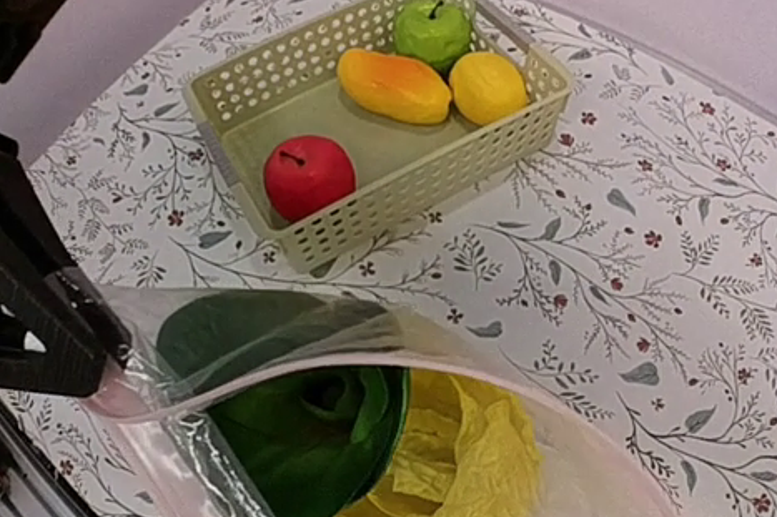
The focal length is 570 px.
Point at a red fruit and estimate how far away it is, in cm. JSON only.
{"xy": [308, 168], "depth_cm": 43.8}
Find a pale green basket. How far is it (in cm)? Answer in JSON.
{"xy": [278, 92], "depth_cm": 54.1}
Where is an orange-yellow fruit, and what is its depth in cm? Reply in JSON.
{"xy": [400, 88], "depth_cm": 48.7}
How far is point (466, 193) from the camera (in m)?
0.488
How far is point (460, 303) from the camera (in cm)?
44.8
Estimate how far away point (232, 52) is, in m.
0.612
